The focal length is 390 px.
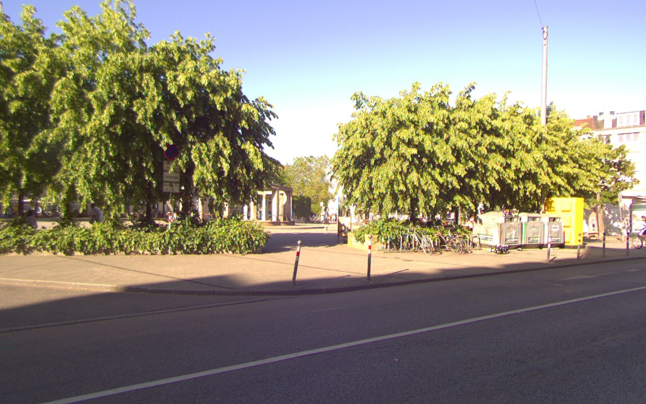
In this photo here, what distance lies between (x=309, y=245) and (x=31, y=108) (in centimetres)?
1028

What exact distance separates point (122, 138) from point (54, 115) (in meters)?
2.04

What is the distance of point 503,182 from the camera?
1895 centimetres

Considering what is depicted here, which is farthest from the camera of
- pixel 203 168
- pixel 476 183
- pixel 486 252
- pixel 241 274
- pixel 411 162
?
pixel 476 183

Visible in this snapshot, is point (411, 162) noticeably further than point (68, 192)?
Yes

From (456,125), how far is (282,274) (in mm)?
10893

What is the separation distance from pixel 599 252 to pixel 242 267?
14691 mm

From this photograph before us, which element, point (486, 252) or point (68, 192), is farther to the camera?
point (486, 252)

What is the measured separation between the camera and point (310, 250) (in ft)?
48.3

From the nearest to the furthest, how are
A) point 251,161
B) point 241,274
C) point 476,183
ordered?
point 241,274 < point 251,161 < point 476,183

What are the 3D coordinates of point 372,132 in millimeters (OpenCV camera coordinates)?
(2093, -2825, 16644)

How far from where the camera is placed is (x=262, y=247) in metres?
15.5

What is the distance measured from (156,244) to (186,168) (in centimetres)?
287

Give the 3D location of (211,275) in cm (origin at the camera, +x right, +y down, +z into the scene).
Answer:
(-262, 166, 911)

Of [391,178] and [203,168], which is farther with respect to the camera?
[391,178]

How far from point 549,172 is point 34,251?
22383 mm

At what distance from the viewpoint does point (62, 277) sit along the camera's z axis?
8.51m

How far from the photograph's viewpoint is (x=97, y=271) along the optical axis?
9.24 m

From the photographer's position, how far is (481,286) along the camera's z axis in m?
8.65

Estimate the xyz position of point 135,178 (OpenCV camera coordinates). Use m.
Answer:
(-6.37, -0.77, 13.25)

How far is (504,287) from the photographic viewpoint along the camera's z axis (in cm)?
838

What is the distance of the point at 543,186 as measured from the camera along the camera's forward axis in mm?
19731

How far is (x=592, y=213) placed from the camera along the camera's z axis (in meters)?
37.2
